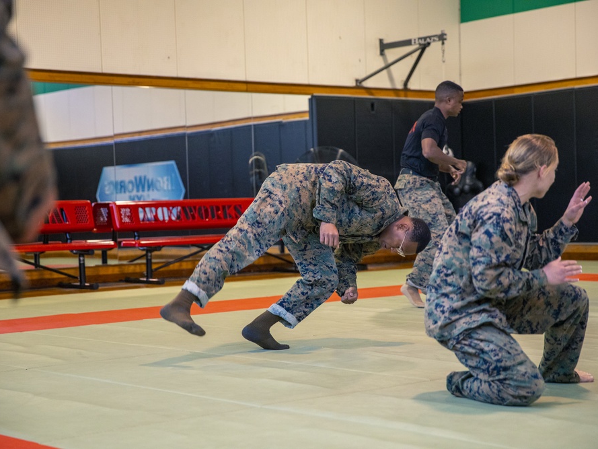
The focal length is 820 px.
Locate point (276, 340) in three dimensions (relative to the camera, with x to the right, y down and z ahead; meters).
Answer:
(-0.13, 0.66, 4.65)

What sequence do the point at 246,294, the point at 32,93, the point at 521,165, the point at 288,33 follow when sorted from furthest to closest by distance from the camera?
1. the point at 288,33
2. the point at 246,294
3. the point at 521,165
4. the point at 32,93

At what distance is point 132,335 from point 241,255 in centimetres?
133

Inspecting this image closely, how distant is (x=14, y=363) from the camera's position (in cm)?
407

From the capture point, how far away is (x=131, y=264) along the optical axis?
29.9ft

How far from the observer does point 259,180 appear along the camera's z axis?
10.1 metres

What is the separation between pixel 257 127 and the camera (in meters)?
10.2

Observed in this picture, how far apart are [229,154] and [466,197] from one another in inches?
148

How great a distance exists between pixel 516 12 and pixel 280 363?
9214 millimetres

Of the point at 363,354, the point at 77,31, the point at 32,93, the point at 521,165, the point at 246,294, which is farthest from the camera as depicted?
the point at 77,31

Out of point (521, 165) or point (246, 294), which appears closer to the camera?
point (521, 165)

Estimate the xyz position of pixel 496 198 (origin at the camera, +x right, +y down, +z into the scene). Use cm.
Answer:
(69, -9, 285)

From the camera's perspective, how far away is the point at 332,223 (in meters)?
3.94

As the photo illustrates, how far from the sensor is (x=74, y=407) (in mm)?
3052

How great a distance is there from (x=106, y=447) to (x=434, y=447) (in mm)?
976

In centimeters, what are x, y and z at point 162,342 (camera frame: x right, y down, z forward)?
(-78, 67, 471)

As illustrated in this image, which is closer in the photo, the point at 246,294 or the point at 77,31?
the point at 246,294

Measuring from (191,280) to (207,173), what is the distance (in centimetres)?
613

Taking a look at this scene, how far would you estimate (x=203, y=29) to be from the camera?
32.4 ft

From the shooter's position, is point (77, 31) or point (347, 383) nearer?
point (347, 383)

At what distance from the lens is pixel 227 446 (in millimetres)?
2454

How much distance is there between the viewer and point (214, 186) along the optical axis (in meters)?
9.96

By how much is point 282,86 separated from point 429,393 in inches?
307
